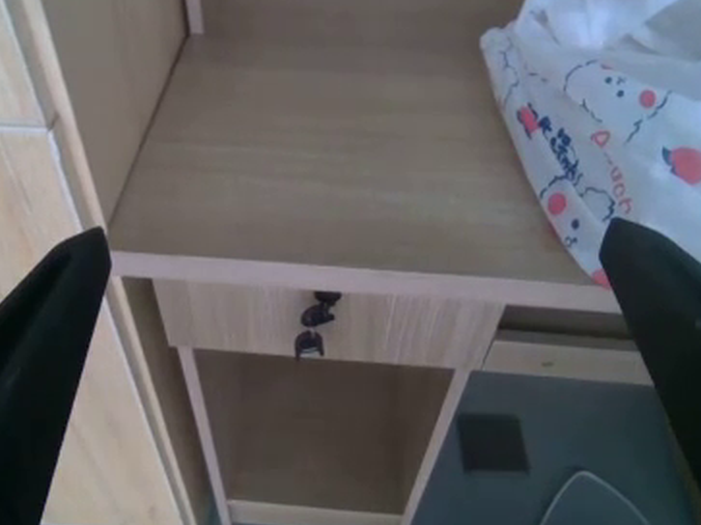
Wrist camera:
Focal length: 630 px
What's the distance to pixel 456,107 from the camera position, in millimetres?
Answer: 607 millimetres or so.
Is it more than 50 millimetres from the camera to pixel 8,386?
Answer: Yep.
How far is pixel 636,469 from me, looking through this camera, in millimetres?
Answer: It's roughly 1145 millimetres from the lens.
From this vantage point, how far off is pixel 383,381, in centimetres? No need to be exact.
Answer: It's roughly 104 centimetres from the lens.
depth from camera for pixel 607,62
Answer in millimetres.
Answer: Depth: 501 millimetres.
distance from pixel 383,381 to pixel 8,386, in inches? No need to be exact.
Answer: Estimated: 38 inches.
